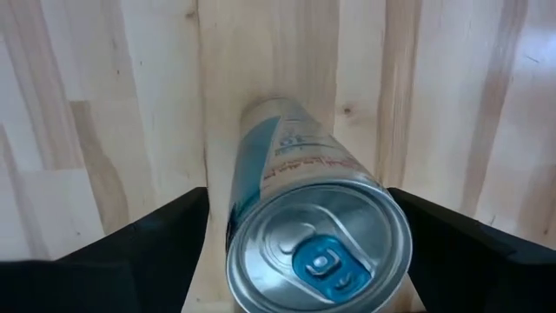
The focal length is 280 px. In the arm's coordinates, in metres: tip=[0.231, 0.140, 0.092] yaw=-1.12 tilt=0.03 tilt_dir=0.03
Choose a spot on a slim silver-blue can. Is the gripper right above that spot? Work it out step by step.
Slim silver-blue can: pixel (314, 235)
Spot straight below the gripper: (304, 202)
Error right in the picture ≈ -0.001 m
Error up in the picture ≈ 0.008 m, ignoring height (the point only appears below the landing spot because of the viewpoint)
Picture right, in the arm's axes = (cos(yaw), sin(yaw)) = (cos(-1.12), sin(-1.12)) = (0.436, -0.900)
Picture up, in the arm's axes = (-sin(yaw), cos(yaw)) = (0.900, 0.436)
Move = error right × picture right + error up × picture up = -0.001 × (0.436, -0.900) + 0.008 × (0.900, 0.436) = (0.007, 0.004) m
New position = tip + move = (0.231, 0.140) + (0.007, 0.004) = (0.238, 0.144) m
Length of the move = √(0.007² + 0.004²) = 0.008 m
Lined up (within 0.02 m)? 0.008 < 0.02, so yes
